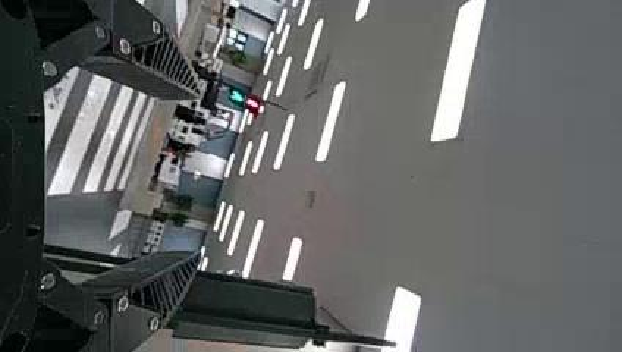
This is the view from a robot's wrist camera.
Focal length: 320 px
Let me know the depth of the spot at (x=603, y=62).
156 cm

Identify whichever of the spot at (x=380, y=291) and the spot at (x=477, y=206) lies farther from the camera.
the spot at (x=380, y=291)

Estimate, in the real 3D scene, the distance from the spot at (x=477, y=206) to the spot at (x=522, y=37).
113 cm

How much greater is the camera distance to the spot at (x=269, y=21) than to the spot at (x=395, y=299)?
789 cm

